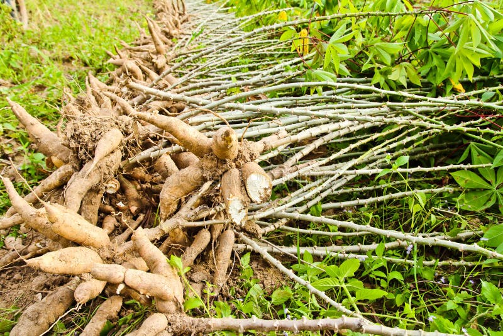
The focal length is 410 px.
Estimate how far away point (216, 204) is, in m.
1.101
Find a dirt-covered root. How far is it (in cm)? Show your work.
Position in the image: (160, 269)
Edge pixels: (137, 228), (180, 310)
Size in pixels = sqrt((180 - 137)^2 + (310 - 228)^2) = 93 px
Actual size: about 22.0 cm
Depth = focal length * actual size / size in pixels = 410 * 22.0 / 93 = 97.0 cm
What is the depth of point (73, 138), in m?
1.157
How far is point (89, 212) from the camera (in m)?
1.138
